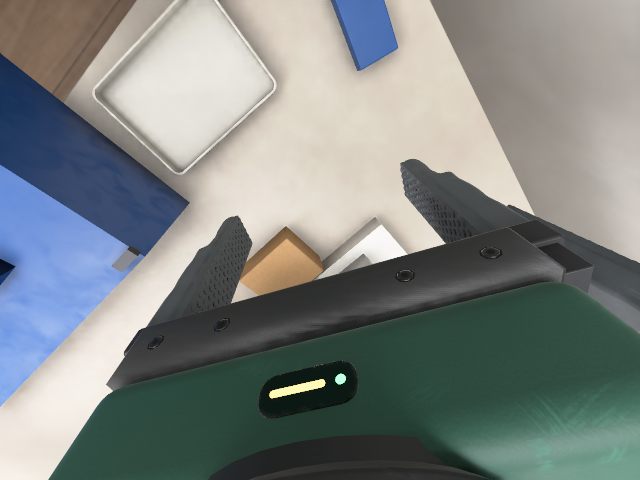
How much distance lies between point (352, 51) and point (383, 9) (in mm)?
50

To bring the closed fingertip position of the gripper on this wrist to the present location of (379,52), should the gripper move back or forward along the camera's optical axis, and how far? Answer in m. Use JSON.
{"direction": "forward", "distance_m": 0.134}

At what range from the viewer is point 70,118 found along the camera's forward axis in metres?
0.30

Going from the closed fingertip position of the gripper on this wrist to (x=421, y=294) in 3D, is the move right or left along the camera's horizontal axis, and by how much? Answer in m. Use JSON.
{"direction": "right", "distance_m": 0.022}

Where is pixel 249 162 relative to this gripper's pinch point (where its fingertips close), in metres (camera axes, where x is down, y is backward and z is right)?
(-0.082, -0.186, -0.097)

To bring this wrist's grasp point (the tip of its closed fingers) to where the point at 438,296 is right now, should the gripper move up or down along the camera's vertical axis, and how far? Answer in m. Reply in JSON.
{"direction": "down", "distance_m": 0.035}

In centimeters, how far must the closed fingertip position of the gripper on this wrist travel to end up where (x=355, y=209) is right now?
24.8

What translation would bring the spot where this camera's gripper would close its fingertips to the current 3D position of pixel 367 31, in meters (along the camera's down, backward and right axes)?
(-0.212, -0.123, 0.053)

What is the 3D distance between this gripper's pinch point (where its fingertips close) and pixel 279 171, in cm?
21.8

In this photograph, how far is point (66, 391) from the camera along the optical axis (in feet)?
1.68

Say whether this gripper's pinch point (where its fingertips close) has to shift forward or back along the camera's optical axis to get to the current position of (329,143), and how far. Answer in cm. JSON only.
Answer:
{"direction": "forward", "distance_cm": 19.0}

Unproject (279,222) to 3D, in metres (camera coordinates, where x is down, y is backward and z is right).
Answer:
(-0.027, -0.417, -0.062)

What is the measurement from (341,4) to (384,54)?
2.71 inches

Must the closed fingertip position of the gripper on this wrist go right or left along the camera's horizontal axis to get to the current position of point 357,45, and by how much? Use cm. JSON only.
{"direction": "right", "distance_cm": 4.2}

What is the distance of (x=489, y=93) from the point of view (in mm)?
889

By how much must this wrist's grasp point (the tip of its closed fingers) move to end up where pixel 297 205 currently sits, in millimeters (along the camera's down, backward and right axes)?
(-29, -224, -35)

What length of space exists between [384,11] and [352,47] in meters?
0.05

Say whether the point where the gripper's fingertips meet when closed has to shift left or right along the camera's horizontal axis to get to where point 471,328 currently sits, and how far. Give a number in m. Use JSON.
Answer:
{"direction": "right", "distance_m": 0.027}

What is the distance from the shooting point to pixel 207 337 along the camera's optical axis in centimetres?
7.2

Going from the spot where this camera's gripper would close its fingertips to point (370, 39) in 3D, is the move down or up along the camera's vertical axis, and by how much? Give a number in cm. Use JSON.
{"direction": "up", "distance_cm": 20.6}
